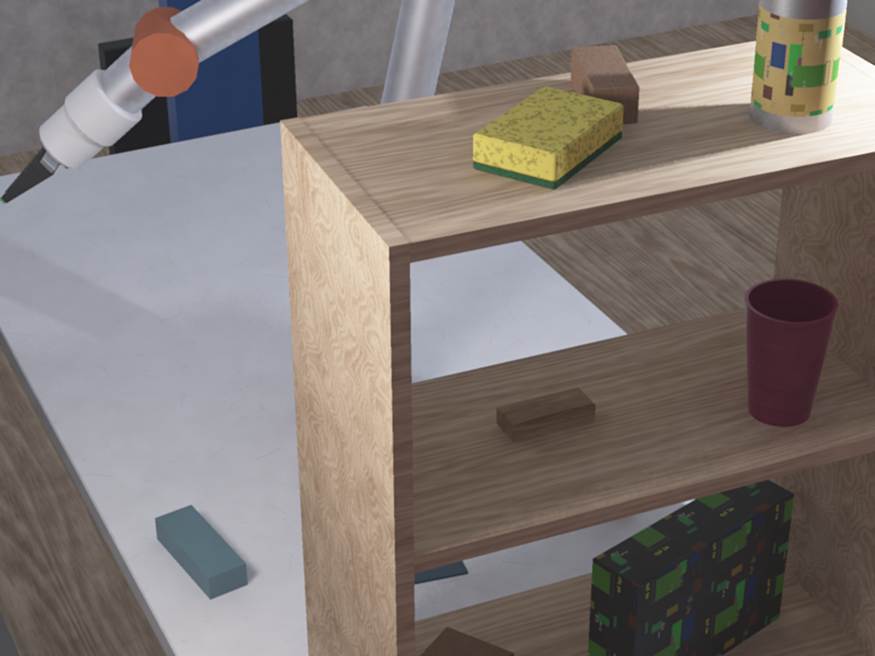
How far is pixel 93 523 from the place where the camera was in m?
3.447

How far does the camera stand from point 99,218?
8.467ft

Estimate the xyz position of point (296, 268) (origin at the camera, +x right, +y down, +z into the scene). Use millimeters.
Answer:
(-118, -50, 1493)

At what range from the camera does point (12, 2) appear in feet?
15.520

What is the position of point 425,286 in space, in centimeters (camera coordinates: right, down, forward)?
(-1.7, -5.6, 240.0)

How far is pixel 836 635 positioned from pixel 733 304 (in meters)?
2.475

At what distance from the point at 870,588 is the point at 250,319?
37.36 inches

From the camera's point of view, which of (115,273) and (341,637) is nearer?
(341,637)

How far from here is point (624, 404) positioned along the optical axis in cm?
159.7

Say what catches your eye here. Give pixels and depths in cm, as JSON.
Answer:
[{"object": "cup", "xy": [786, 348], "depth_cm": 151.4}]

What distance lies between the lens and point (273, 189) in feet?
8.734

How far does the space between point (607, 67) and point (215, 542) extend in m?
0.703

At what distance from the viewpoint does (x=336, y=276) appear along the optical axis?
1.392 m

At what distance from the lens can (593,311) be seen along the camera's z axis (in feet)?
7.677

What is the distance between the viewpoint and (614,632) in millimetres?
1623

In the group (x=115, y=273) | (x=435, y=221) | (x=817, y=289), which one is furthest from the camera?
(x=115, y=273)

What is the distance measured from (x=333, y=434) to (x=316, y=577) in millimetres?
211

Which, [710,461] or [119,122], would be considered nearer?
[710,461]
